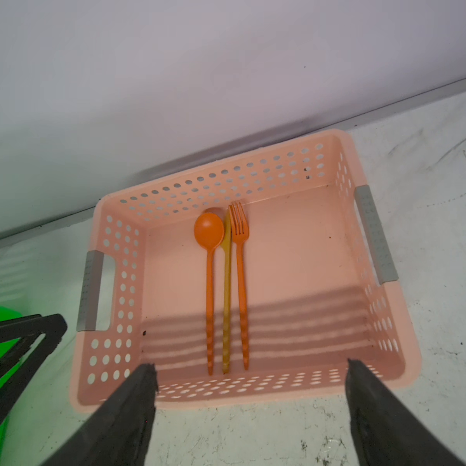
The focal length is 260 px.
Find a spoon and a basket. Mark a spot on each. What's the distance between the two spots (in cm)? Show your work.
Spoon: at (208, 225), depth ≈ 32.6 cm
Basket: at (327, 306), depth ≈ 27.7 cm
Difference in the image plane ≈ 15.6 cm
Depth difference = 32.6 - 27.7 = 4.9 cm
Total distance = √(difference in the image plane² + depth difference²) = √(15.6² + 4.9²) = 16.4 cm
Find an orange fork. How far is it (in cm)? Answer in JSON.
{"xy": [239, 222], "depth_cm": 33.1}
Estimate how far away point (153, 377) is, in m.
0.095
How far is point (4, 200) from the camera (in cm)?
40.6
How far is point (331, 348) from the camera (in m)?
0.262
